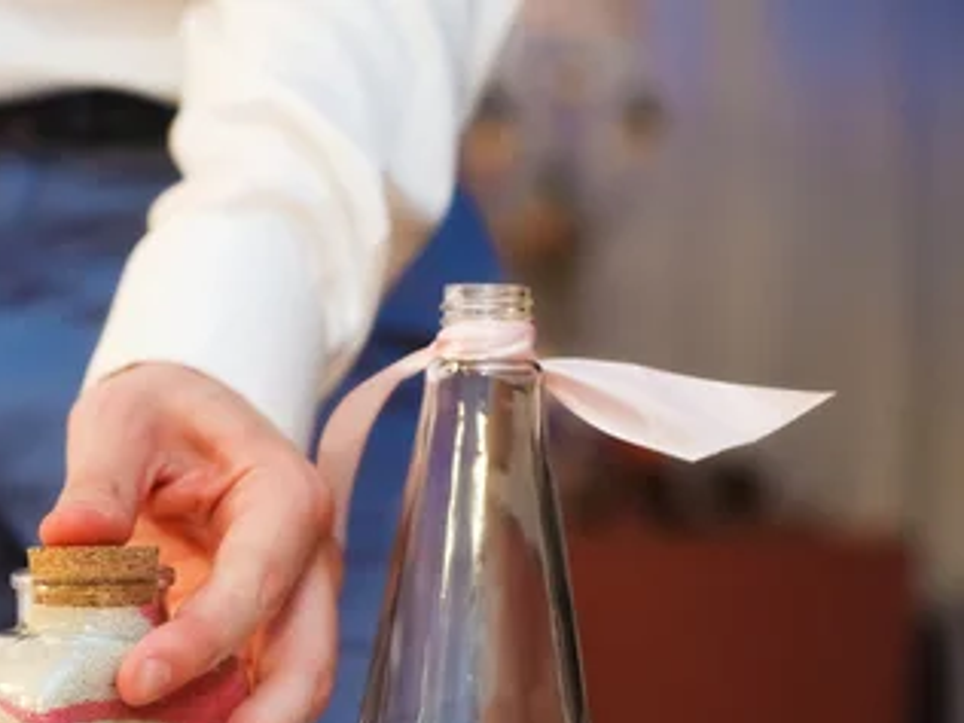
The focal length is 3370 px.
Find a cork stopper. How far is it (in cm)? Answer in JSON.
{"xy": [96, 575], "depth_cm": 100.9}
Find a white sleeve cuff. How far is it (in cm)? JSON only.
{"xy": [227, 312], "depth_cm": 121.5}
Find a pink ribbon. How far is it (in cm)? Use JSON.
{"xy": [581, 388], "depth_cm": 107.2}
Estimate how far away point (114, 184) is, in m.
1.40
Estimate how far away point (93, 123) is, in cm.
140.2
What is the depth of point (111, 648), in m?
1.00
